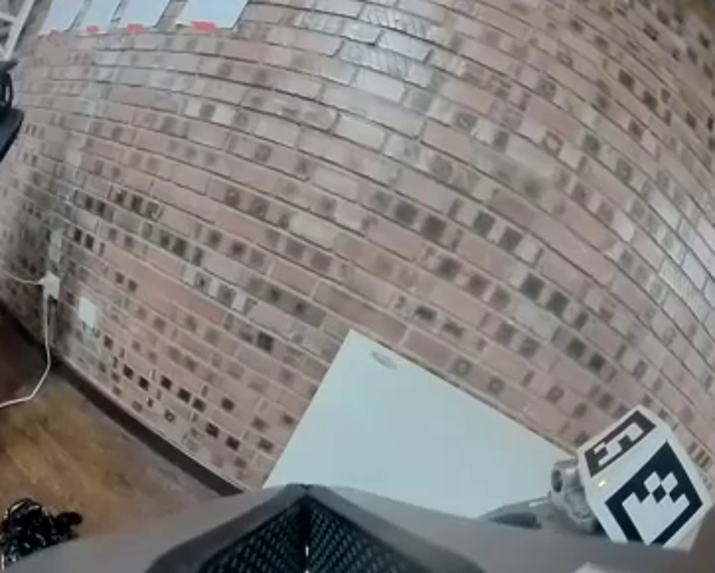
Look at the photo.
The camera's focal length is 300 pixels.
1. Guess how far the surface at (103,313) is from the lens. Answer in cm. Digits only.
77.5
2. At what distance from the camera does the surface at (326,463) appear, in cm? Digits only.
24.6
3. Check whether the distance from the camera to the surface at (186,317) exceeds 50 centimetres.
yes
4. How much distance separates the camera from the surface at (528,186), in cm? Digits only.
63.6
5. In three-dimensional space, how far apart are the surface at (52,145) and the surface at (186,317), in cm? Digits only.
90.9
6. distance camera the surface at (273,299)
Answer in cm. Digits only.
71.5
